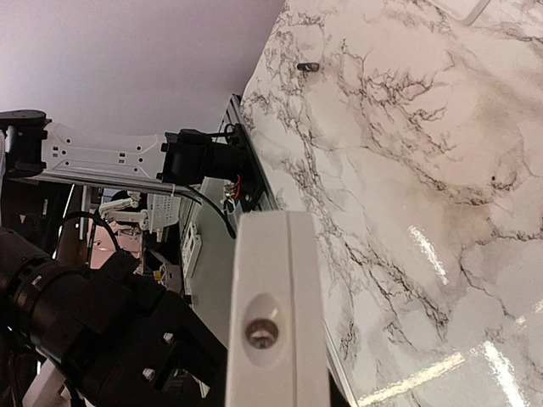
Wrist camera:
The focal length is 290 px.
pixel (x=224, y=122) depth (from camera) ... 67.3 centimeters.
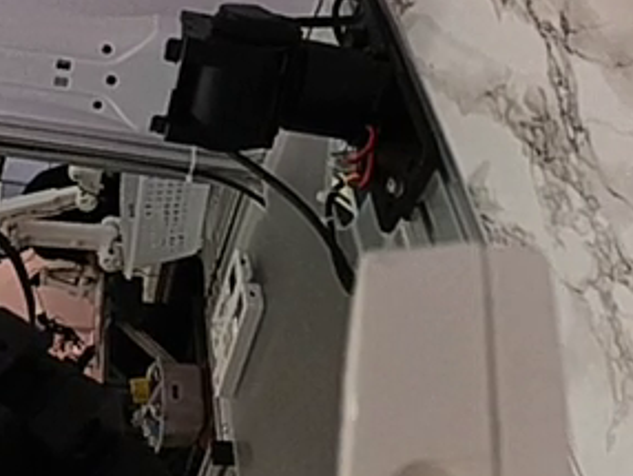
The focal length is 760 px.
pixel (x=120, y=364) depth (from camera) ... 362.6 centimeters.
